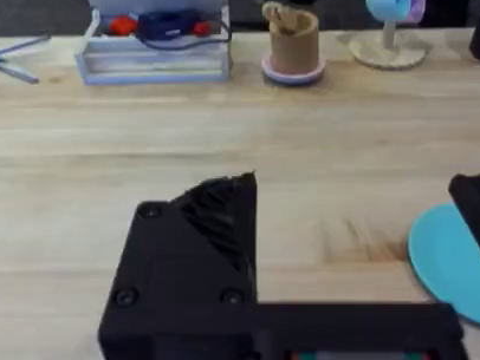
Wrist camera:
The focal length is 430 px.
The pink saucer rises 1.5 centimetres from the work surface.
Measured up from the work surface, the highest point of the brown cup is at 6.9 centimetres.
